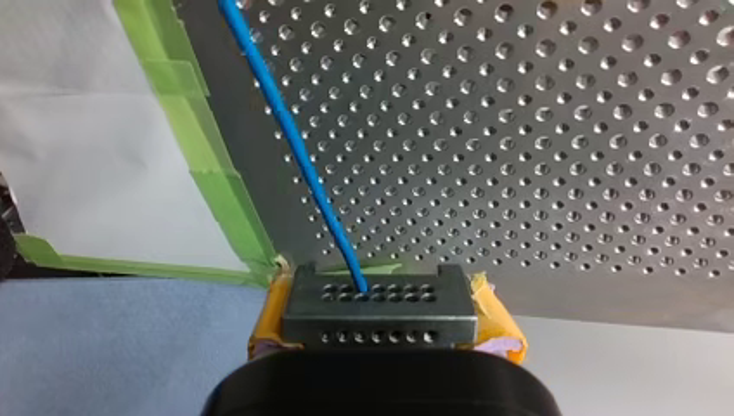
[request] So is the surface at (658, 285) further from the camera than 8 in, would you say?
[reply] yes
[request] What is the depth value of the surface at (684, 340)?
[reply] 0.410 m
